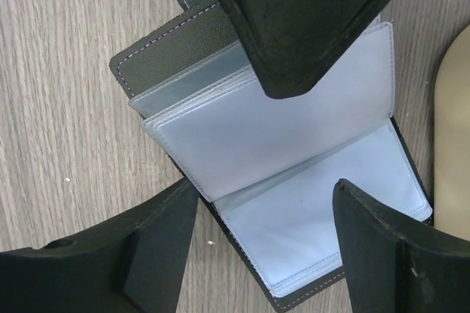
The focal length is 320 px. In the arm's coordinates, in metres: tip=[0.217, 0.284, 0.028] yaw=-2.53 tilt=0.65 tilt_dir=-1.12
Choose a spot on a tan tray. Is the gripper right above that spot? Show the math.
Tan tray: pixel (461, 143)
Spot straight below the gripper: (262, 183)
Error right in the picture ~ 0.085 m
Error up in the picture ~ 0.021 m
Picture right, in the arm's axes = (cos(yaw), sin(yaw)) = (cos(-2.53), sin(-2.53)) = (-0.819, -0.574)
Picture up, in the arm's axes = (-sin(yaw), cos(yaw)) = (0.574, -0.819)
Move = error right * picture right + error up * picture up = 0.085 * (-0.819, -0.574) + 0.021 * (0.574, -0.819) = (-0.058, -0.066) m
New position = tip + move = (0.217, 0.284) + (-0.058, -0.066) = (0.159, 0.218) m
Length of the move = sqrt((-0.058)**2 + (-0.066)**2) = 0.088 m
Lined up (within 0.02 m)? 0.088 >= 0.02, so no
